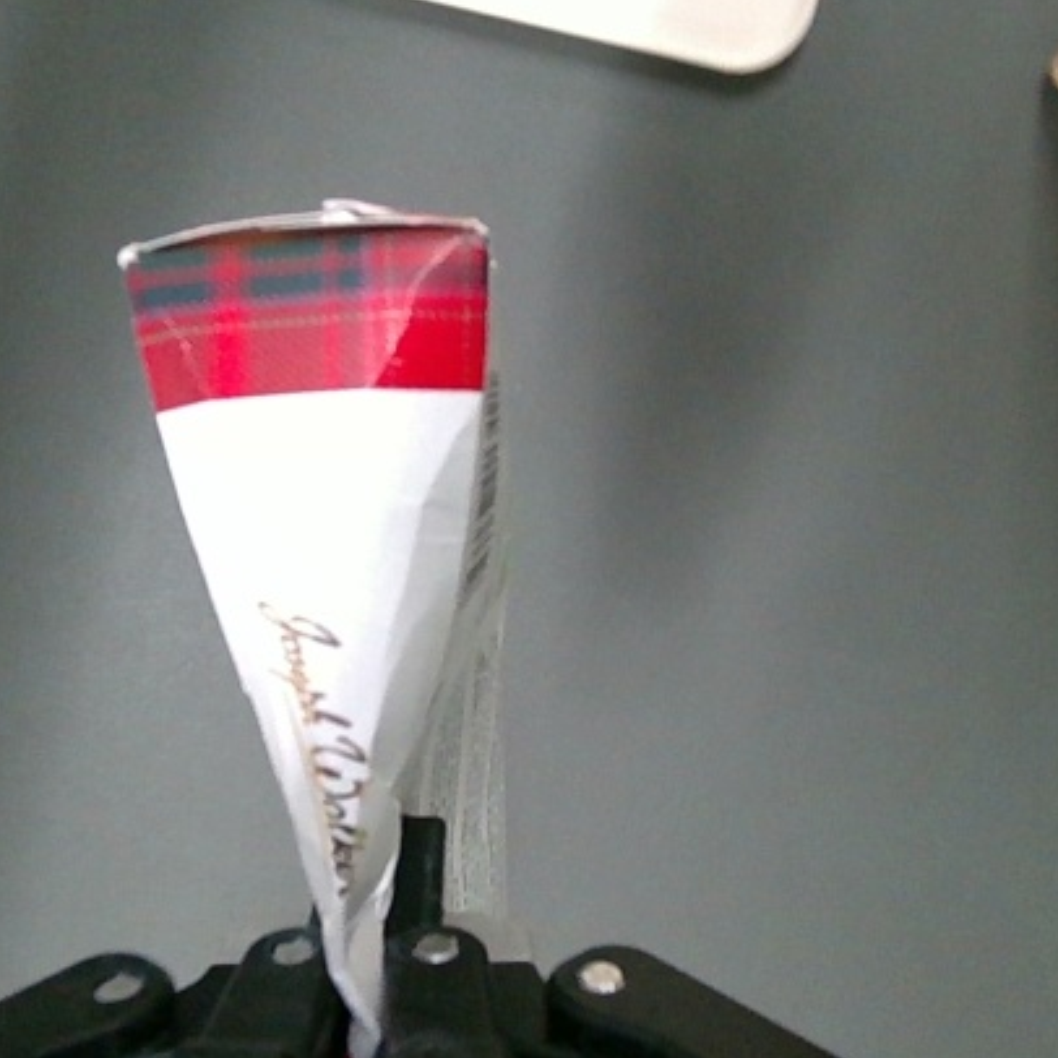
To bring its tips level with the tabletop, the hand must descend 0.374 metres.
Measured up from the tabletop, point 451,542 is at 0.411 metres.
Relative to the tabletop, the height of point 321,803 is 0.417 metres.
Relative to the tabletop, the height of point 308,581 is 0.414 metres.
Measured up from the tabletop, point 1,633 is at 0.000 metres.
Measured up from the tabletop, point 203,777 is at 0.000 metres.
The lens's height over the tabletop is 0.521 metres.
